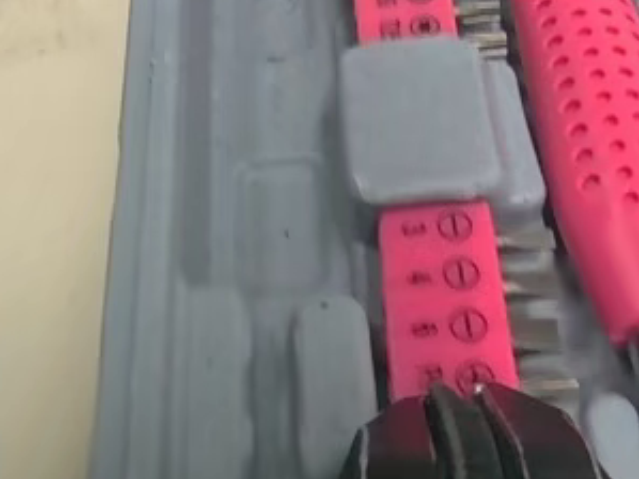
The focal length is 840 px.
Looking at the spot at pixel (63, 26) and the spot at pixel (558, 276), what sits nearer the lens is the spot at pixel (558, 276).
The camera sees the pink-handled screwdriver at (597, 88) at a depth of 0.123 metres.
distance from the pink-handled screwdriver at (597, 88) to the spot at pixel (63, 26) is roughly 0.102 metres
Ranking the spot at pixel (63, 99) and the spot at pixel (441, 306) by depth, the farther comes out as the spot at pixel (63, 99).
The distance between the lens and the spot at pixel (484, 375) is 0.104 metres.
